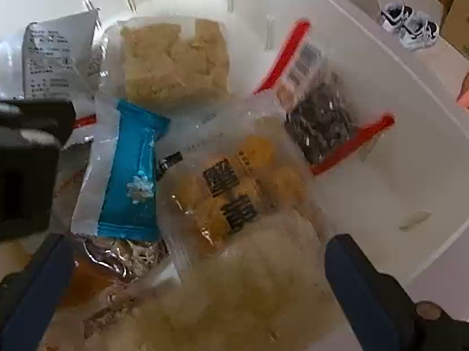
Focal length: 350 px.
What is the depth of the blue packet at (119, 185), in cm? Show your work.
Physical span ≈ 7.3 cm
Edges: (114, 237), (128, 103)
Apparent span = sqrt((128 - 114)^2 + (237 - 103)^2) = 135 px
Depth = focal length * physical span / apparent span = 350 * 7.3 / 135 = 18.9 cm
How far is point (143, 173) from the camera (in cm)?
18.6
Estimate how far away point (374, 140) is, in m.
0.195
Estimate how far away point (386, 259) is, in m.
0.183
